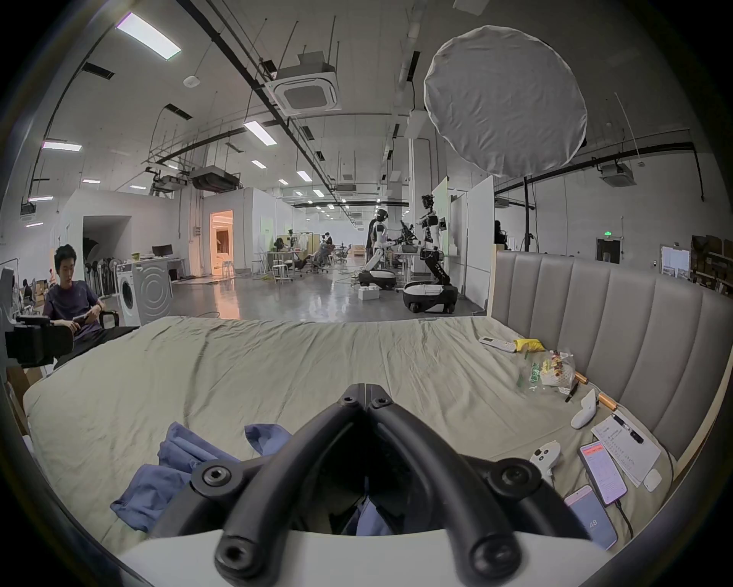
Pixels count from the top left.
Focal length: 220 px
### Estimate depth: the spot at pixel (411, 390). In m, please. Round it.
0.5 meters

### What's the as-the-crow-flies distance from the spot at pixel (484, 196) to the spot at pixel (315, 372) (m)? Round it.
2.9 meters

### Is the spot at pixel (259, 348) nearer than 1 meter to the camera or not? Reply YES or NO.
YES

### is the camera less than 1 meter away from the spot at pixel (484, 196)
Reply YES or NO.
NO

### Please determine how far apart the spot at pixel (305, 311) and the spot at pixel (249, 148) are. In m, please. Round it.
6.3 meters

### Along the viewing direction, how far away is the spot at pixel (305, 311) (m)? Round it.
3.0 meters

### What is the depth value of the spot at pixel (315, 372) (m)? Round it.
0.6 meters

